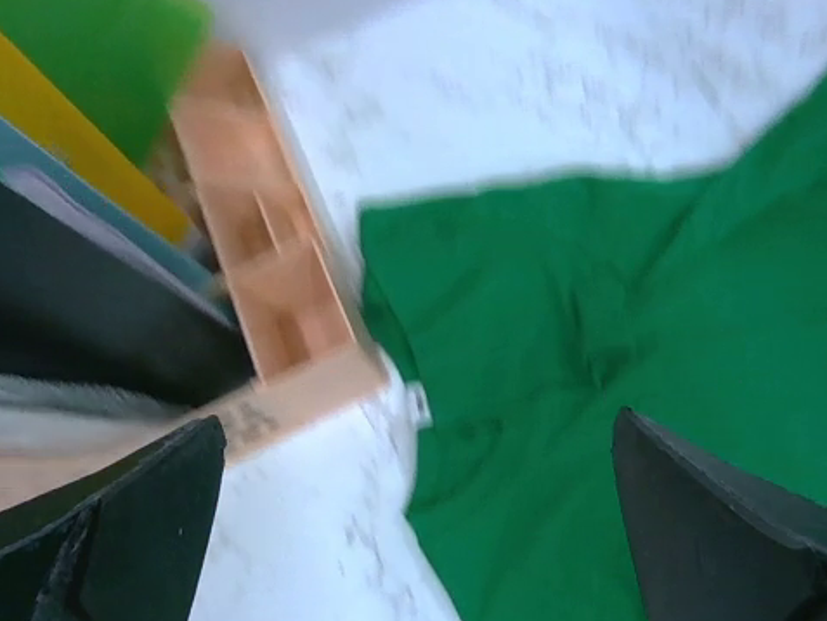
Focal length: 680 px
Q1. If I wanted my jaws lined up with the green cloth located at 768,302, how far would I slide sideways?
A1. 23.2 centimeters to the right.

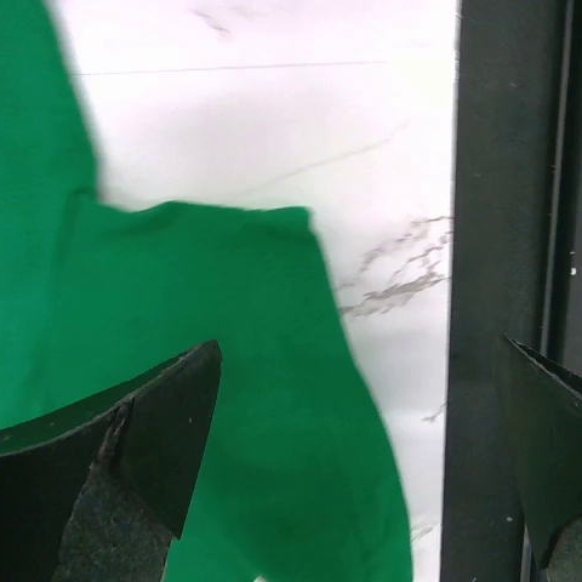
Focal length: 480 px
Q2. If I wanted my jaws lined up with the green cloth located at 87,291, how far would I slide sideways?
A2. 9.9 centimeters to the left.

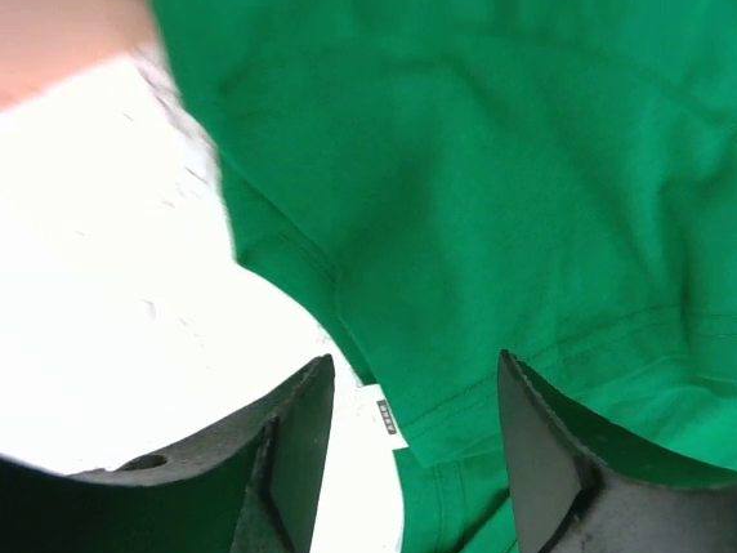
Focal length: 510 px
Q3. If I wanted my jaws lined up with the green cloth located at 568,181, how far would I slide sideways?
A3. 5.4 centimeters to the right.

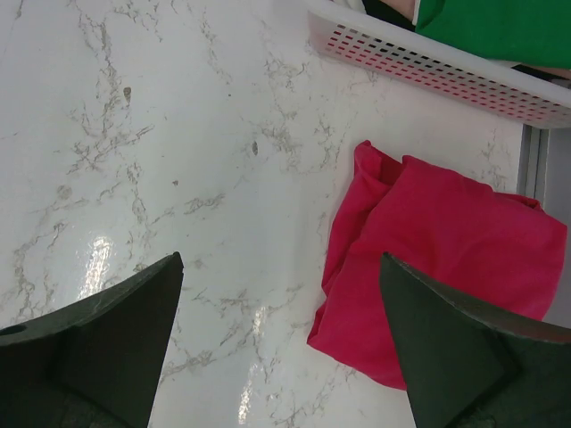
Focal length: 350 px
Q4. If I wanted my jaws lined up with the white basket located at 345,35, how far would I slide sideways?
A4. 5.5 centimeters to the right.

